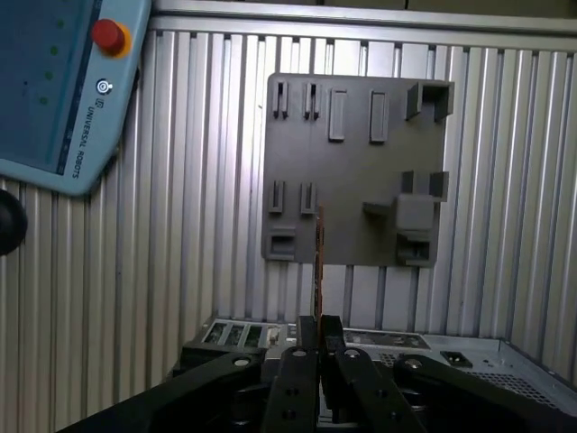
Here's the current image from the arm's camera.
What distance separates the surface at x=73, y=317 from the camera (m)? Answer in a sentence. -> It's about 0.433 m away.
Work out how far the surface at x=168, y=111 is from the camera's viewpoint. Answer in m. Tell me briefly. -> Somewhere near 0.416 m.
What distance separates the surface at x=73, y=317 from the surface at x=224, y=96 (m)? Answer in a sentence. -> It's about 0.325 m.
